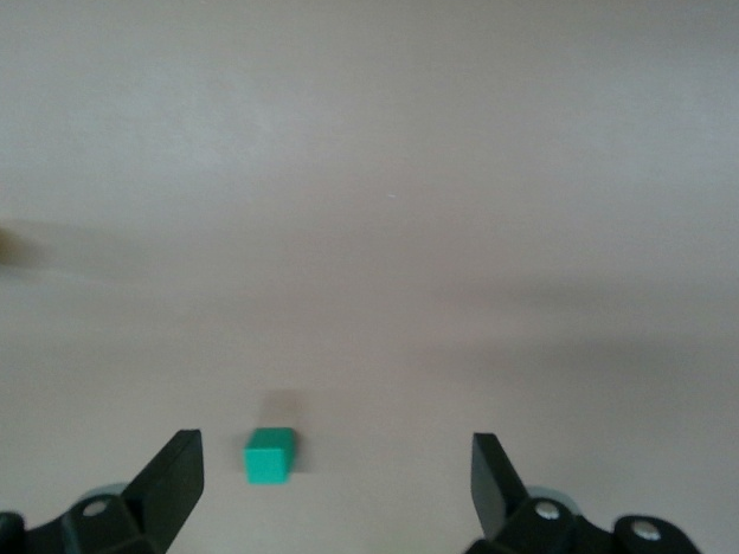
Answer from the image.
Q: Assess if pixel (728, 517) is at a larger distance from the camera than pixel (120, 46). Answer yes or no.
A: yes
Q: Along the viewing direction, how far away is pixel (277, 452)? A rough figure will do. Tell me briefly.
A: About 54 cm.
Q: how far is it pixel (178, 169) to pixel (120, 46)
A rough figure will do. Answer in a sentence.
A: It comes to 15 cm.
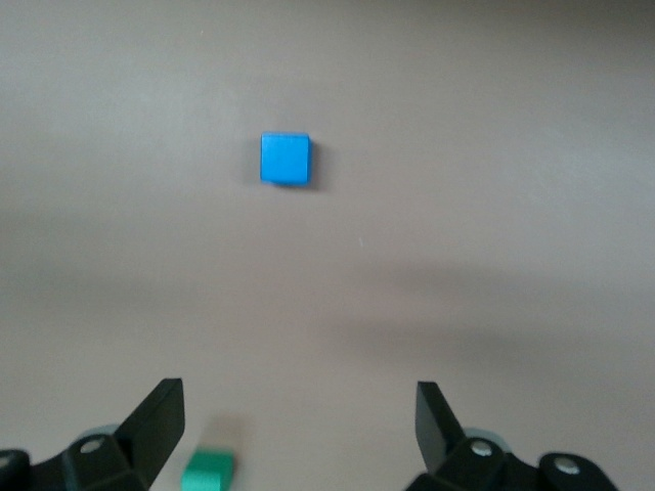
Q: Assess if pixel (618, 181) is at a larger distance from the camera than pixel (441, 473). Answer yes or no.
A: yes
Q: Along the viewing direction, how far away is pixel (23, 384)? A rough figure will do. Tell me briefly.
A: About 50 cm.
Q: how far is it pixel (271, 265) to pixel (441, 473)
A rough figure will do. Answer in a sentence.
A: It comes to 39 cm.
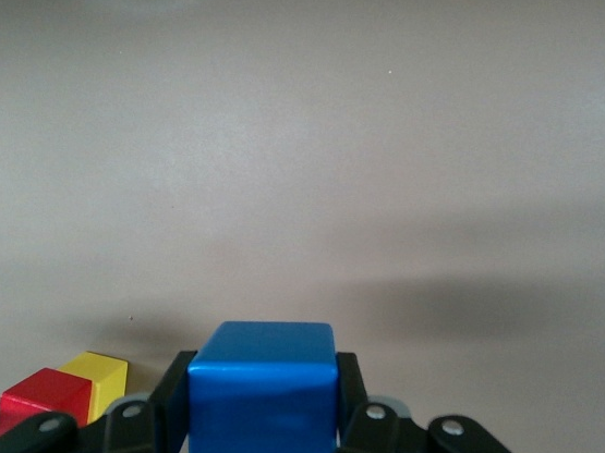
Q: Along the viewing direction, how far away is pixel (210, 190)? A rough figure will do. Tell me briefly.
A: About 39 cm.
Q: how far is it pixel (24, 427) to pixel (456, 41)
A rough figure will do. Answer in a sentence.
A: It comes to 37 cm.
